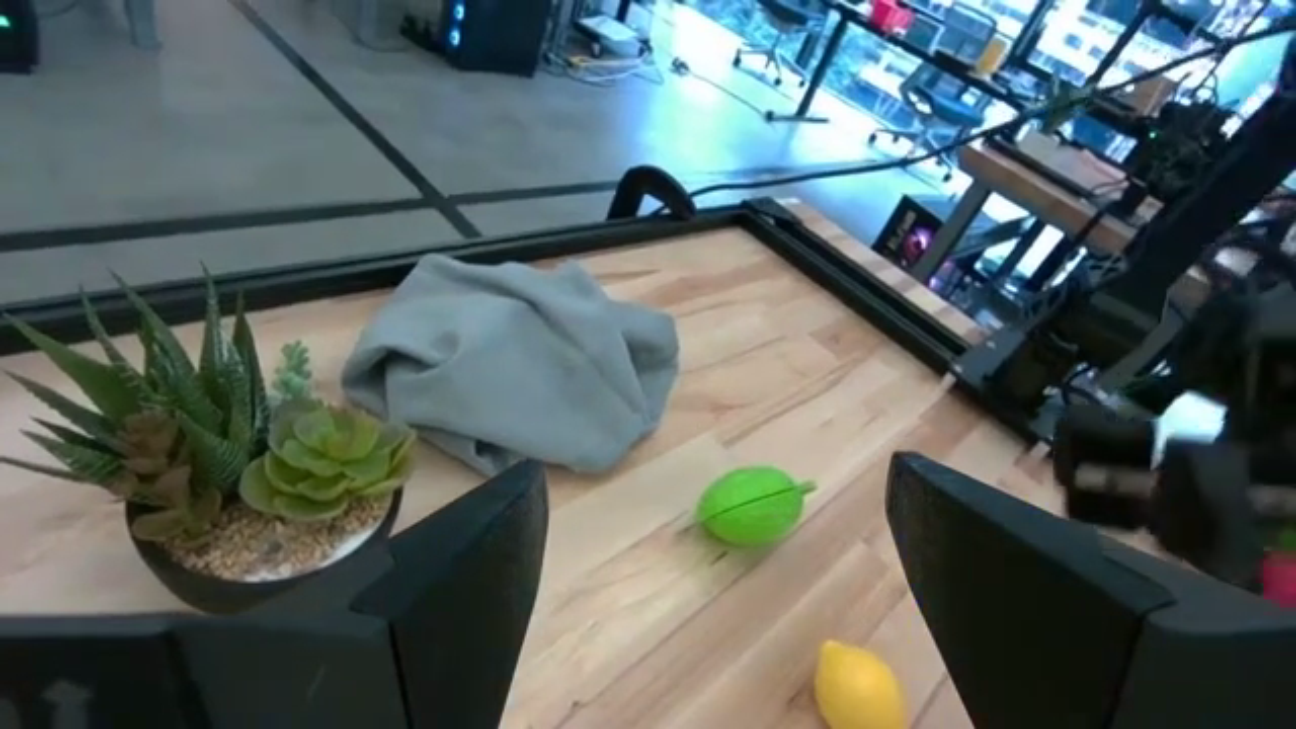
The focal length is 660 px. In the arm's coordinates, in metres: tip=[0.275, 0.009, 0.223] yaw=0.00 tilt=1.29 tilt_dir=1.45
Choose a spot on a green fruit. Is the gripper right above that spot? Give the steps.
Green fruit: pixel (754, 499)
Going straight down, the gripper lands: below the picture
Error right in the picture: about 0.135 m
Error up in the picture: about 0.198 m
Picture right, in the arm's axes = (cos(yaw), sin(yaw)) = (cos(0.00), sin(0.00)) = (1.000, 0.000)
Picture up, in the arm's axes = (-sin(yaw), cos(yaw)) = (0.000, 1.000)
Move = error right * picture right + error up * picture up = 0.135 * (1.000, 0.000) + 0.198 * (0.000, 1.000) = (0.135, 0.198) m
Target = tip + move = (0.275, 0.009) + (0.135, 0.198) = (0.410, 0.207) m
Length of the move = sqrt(0.135^2 + 0.198^2) = 0.240 m
Lined up (within 0.02 m)? 0.240 >= 0.02, so no
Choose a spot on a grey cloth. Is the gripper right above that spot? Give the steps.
Grey cloth: pixel (523, 367)
Going straight down, the gripper lands: below the picture
Error right in the picture: about -0.021 m
Error up in the picture: about 0.244 m
Picture right, in the arm's axes = (cos(yaw), sin(yaw)) = (cos(0.00), sin(0.00)) = (1.000, 0.000)
Picture up, in the arm's axes = (-sin(yaw), cos(yaw)) = (0.000, 1.000)
Move = error right * picture right + error up * picture up = -0.021 * (1.000, 0.000) + 0.244 * (0.000, 1.000) = (-0.021, 0.244) m
Target = tip + move = (0.275, 0.009) + (-0.021, 0.244) = (0.254, 0.253) m
Length of the move = sqrt((-0.021)^2 + 0.244^2) = 0.245 m
Lined up (within 0.02 m)? 0.245 >= 0.02, so no
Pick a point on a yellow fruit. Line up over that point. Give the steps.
Yellow fruit: pixel (857, 687)
Going straight down, the gripper lands: below the picture
Error right in the picture: about 0.182 m
Error up in the picture: about 0.091 m
Picture right, in the arm's axes = (cos(yaw), sin(yaw)) = (cos(0.00), sin(0.00)) = (1.000, 0.000)
Picture up, in the arm's axes = (-sin(yaw), cos(yaw)) = (0.000, 1.000)
Move = error right * picture right + error up * picture up = 0.182 * (1.000, 0.000) + 0.091 * (0.000, 1.000) = (0.182, 0.091) m
Target = tip + move = (0.275, 0.009) + (0.182, 0.091) = (0.457, 0.100) m
Length of the move = sqrt(0.182^2 + 0.091^2) = 0.203 m
Lined up before moving (within 0.02 m)? 0.203 >= 0.02, so no
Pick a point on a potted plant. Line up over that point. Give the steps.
Potted plant: pixel (258, 474)
Going straight down, the gripper lands: below the picture
Error right in the picture: about -0.114 m
Error up in the picture: about 0.108 m
Picture right, in the arm's axes = (cos(yaw), sin(yaw)) = (cos(0.00), sin(0.00)) = (1.000, 0.000)
Picture up, in the arm's axes = (-sin(yaw), cos(yaw)) = (0.000, 1.000)
Move = error right * picture right + error up * picture up = -0.114 * (1.000, 0.000) + 0.108 * (0.000, 1.000) = (-0.114, 0.108) m
Target = tip + move = (0.275, 0.009) + (-0.114, 0.108) = (0.161, 0.117) m
Length of the move = sqrt((-0.114)^2 + 0.108^2) = 0.157 m
Lined up before moving (within 0.02 m)? 0.157 >= 0.02, so no
